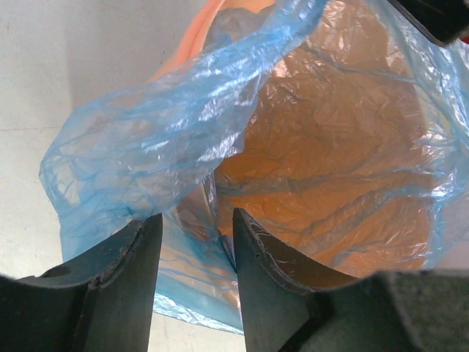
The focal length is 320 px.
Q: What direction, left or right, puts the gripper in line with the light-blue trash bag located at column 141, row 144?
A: left
